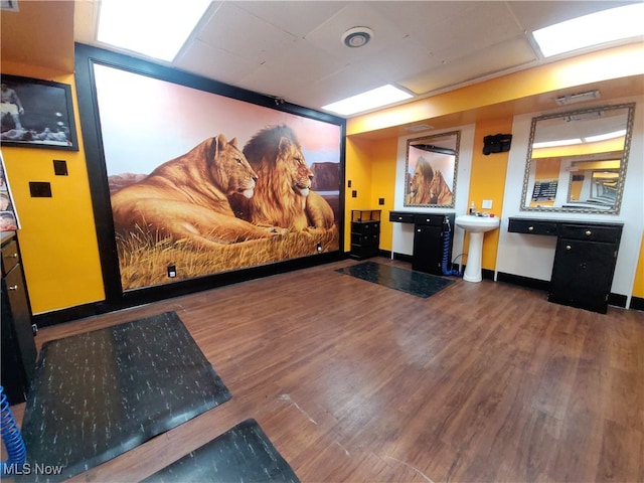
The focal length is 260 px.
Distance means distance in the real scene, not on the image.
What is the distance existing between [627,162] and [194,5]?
4.39m

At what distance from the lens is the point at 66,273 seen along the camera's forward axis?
2.49 m

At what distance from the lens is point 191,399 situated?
5.24 feet

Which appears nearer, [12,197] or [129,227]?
[12,197]

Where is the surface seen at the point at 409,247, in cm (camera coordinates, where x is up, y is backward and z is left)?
(-10, -490, -163)

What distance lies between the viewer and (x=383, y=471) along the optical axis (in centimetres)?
118

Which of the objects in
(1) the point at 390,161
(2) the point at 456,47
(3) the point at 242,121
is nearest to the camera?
(2) the point at 456,47

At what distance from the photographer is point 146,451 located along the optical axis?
1281 millimetres

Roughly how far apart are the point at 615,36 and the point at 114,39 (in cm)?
429

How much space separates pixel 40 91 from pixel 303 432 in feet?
11.0

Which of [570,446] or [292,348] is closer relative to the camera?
[570,446]

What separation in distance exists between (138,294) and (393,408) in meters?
2.81

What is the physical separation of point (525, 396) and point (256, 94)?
4.09 meters

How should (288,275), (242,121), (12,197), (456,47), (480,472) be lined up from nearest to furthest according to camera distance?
(480,472), (12,197), (456,47), (242,121), (288,275)

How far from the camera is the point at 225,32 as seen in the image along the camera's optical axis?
86.3 inches

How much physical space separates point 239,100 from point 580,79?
3.61 metres

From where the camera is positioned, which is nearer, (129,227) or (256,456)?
(256,456)

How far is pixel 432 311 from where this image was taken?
2805mm

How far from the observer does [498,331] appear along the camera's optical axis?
2.39 m

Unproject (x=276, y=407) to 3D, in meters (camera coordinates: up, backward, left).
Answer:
(-0.98, -1.54, 0.27)

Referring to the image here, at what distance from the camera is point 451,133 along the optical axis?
4.07 m

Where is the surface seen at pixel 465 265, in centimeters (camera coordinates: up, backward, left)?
(-37, -413, -227)

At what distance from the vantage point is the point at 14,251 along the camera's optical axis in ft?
6.04
